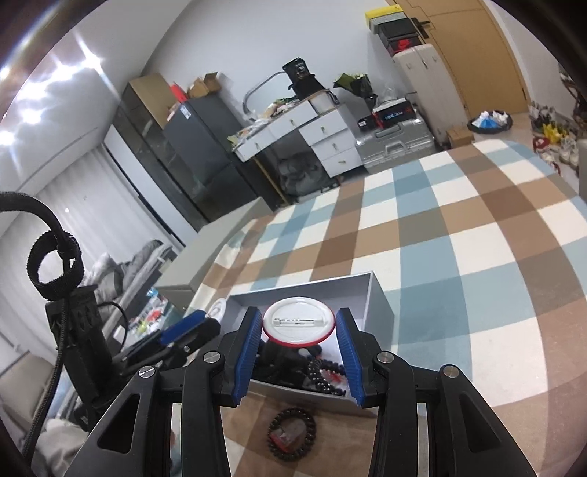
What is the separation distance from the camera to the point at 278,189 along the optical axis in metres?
2.09

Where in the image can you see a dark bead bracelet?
(292, 433)

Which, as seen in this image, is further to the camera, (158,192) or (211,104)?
(158,192)

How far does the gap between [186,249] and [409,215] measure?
2.608 ft

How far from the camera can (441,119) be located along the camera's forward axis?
3.346ft

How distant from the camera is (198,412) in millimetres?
47

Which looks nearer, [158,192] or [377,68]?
[377,68]

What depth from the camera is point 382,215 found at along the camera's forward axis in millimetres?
328

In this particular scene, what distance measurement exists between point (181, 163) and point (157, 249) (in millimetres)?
1051

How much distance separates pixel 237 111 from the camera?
1.95m

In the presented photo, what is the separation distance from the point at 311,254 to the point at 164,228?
10.864 ft

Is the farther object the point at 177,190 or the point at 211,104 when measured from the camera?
the point at 177,190

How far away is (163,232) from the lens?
2990 mm

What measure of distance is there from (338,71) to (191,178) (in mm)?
1872

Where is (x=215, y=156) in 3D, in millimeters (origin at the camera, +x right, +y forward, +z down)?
(-776, 1847, -907)

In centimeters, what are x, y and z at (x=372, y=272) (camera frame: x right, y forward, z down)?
(5.5, 16.5, 1.3)

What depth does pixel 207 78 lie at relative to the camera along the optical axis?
63.64 inches

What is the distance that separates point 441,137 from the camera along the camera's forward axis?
1100mm
